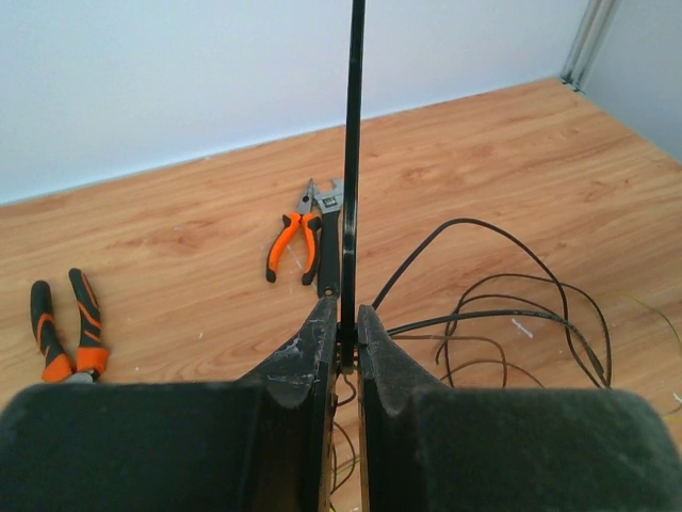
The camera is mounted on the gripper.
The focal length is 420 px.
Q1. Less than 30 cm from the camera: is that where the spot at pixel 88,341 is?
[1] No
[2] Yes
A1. 1

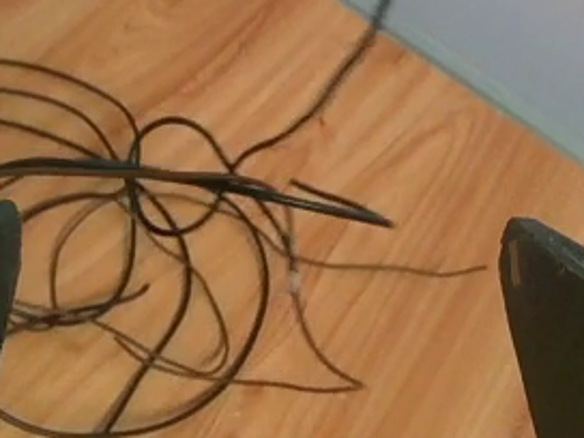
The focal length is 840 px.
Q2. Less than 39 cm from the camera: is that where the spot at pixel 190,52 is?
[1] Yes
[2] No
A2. 2

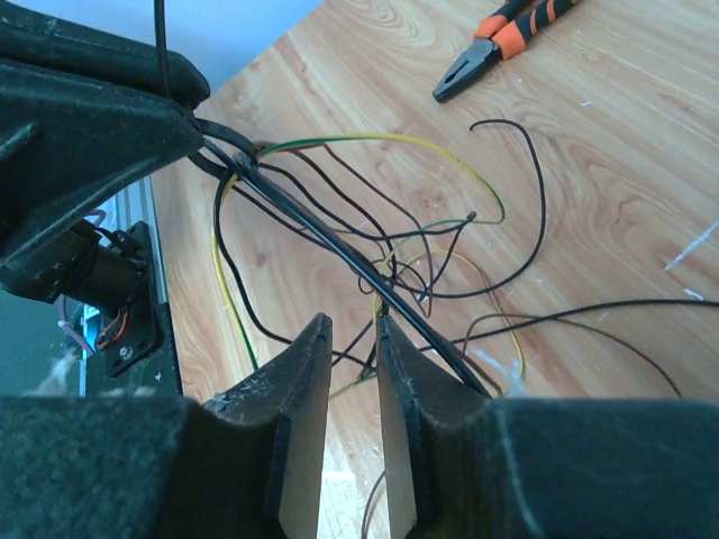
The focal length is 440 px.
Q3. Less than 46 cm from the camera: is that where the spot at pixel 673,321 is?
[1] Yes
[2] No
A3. 1

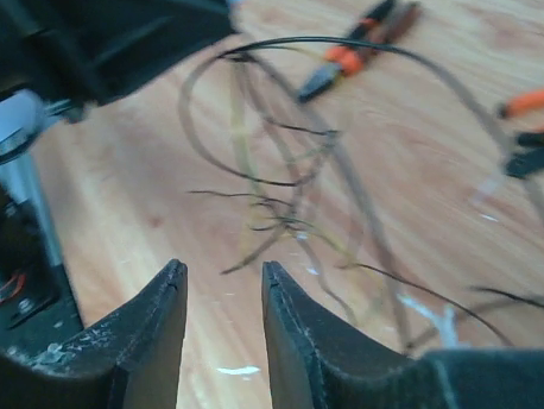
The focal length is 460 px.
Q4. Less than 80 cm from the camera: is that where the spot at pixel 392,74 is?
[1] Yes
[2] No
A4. 1

